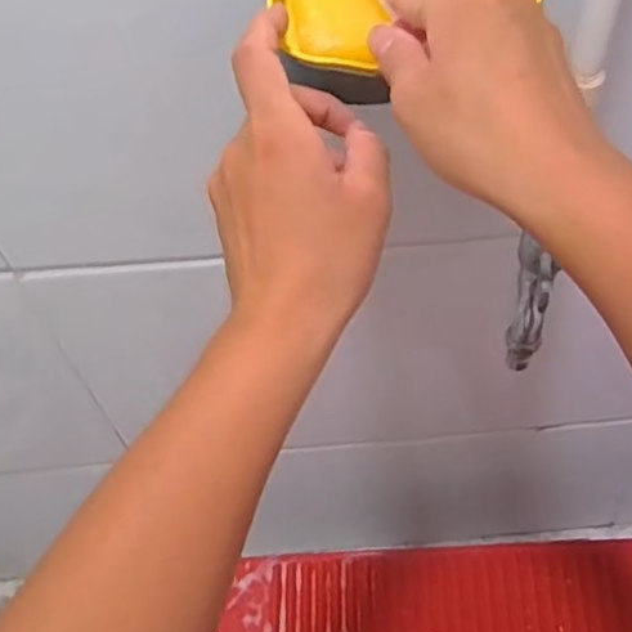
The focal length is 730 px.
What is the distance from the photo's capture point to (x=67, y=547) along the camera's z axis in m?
0.255

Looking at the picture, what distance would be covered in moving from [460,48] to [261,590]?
0.626 m

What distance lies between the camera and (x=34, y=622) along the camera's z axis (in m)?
0.237

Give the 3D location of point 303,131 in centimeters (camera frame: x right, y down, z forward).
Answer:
(-0.4, -7.2, 30.5)

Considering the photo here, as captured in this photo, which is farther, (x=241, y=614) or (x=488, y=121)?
(x=241, y=614)

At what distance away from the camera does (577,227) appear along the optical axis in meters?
0.255

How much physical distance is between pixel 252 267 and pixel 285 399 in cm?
5.7

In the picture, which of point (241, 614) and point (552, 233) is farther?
point (241, 614)

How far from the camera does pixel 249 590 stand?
2.478ft

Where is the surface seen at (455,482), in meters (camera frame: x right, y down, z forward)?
(0.184, 0.220, 0.937)

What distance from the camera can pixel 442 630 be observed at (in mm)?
703

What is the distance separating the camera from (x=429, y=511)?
3.208ft

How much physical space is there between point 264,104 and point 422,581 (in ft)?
1.876

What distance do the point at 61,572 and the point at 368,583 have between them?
0.549 meters

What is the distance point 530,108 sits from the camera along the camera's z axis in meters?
0.263

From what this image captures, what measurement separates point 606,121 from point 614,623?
0.491 metres

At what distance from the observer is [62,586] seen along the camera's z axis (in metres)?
0.244

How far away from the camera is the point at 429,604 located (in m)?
0.718

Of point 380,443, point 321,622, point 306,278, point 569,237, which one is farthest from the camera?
point 380,443

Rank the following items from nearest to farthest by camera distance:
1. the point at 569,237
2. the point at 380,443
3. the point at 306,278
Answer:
the point at 569,237
the point at 306,278
the point at 380,443

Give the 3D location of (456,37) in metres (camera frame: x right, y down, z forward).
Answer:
(0.052, -0.100, 0.275)

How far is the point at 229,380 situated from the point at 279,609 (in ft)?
1.759

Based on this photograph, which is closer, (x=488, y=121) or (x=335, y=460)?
(x=488, y=121)
